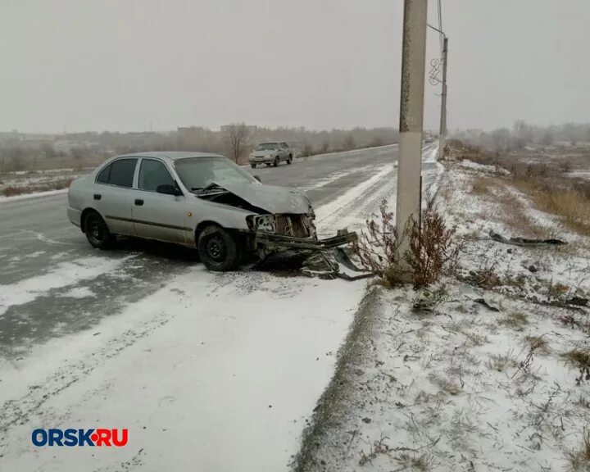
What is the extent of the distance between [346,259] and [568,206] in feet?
32.4

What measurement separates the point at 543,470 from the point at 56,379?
3447 mm

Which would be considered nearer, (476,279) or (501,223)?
(476,279)

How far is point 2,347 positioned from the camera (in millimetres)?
4066

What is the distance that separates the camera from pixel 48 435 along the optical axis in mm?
2891

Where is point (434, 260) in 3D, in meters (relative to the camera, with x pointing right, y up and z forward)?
(1.66, -0.30, 5.32)

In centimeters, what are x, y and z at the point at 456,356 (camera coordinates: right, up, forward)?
(136, -102, 377)

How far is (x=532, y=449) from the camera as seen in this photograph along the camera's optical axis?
107 inches

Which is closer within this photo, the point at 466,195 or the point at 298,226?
the point at 298,226

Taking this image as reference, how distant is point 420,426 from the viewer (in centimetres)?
290

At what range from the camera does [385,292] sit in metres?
5.27

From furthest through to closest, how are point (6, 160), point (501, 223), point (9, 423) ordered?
point (6, 160), point (501, 223), point (9, 423)

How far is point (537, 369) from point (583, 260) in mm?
4580

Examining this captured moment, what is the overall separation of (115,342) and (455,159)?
28.1m

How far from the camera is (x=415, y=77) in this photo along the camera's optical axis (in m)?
5.06

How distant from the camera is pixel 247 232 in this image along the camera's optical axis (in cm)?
594

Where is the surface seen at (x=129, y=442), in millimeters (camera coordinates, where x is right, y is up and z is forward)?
(-1044, -1296, 2811)

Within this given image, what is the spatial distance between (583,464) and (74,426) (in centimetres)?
315

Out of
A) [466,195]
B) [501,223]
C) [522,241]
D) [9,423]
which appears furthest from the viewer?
[466,195]

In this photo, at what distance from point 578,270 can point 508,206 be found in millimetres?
5957

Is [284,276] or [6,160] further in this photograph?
[6,160]

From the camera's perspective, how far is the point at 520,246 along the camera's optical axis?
7.70 meters

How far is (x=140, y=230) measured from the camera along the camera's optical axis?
691 centimetres
